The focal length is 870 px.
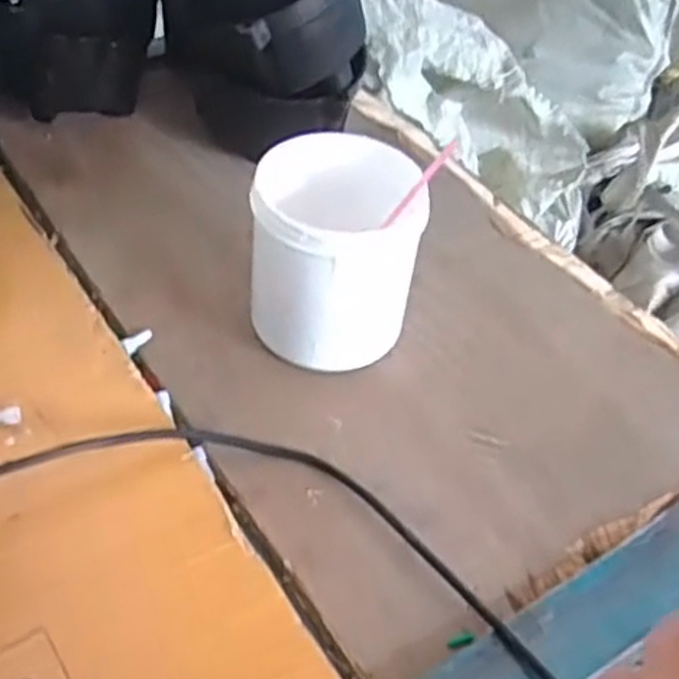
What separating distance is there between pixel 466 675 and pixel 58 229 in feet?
1.26

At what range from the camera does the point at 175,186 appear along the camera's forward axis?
2.090 ft

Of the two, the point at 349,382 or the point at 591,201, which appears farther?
the point at 591,201

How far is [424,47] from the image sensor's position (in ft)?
2.73

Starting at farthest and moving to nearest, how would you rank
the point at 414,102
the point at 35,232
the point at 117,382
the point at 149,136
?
the point at 414,102, the point at 149,136, the point at 35,232, the point at 117,382

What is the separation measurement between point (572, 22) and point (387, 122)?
0.96 meters

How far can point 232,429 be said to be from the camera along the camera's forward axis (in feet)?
1.57

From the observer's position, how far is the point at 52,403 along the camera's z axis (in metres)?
0.47

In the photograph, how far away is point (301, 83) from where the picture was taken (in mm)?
604

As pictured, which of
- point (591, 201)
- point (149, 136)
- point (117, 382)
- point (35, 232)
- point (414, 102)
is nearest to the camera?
point (117, 382)

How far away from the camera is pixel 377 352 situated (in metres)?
0.52

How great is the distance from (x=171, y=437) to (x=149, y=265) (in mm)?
150

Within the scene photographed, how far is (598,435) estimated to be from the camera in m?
0.51

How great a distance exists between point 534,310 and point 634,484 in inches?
5.50

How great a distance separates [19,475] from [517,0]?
144.7 centimetres

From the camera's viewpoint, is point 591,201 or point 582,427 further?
point 591,201

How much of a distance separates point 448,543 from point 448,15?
60.0 cm

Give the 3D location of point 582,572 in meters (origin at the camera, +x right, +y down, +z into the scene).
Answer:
(0.121, 0.116, 0.438)

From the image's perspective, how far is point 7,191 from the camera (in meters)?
0.60

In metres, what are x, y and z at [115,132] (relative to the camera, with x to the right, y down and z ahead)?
(-0.178, -0.165, 0.684)

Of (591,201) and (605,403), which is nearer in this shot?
(605,403)

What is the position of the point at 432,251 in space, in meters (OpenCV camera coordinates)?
(0.064, -0.061, 0.601)

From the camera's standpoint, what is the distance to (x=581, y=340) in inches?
21.91
